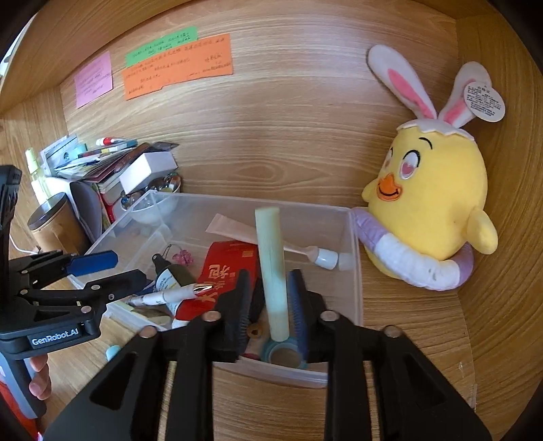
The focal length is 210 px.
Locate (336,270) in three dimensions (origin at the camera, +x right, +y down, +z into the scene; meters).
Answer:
(0.081, 0.053, 0.231)

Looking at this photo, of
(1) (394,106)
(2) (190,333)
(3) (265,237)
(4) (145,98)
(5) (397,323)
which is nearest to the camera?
(2) (190,333)

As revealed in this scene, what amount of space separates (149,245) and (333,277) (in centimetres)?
24.2

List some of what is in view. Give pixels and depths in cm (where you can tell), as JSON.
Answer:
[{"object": "clear bin", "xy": [353, 271]}, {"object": "plush chick", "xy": [431, 204], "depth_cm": 13.4}]

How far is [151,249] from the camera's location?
0.847 ft

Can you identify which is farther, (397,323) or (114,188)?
(114,188)

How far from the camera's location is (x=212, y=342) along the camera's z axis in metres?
0.06

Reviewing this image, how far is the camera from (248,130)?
274mm

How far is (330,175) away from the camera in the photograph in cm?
29.2

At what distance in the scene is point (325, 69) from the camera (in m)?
0.20

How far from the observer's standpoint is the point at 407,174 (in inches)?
6.09

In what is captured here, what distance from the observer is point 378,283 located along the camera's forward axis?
21.2 centimetres

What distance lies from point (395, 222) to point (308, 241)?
0.10m

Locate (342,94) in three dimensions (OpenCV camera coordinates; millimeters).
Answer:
(96, -167, 217)

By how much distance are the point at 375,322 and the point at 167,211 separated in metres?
0.29

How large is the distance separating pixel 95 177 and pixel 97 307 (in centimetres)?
24.6

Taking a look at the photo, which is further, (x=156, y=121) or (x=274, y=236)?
(x=156, y=121)

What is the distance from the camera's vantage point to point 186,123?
28.1cm
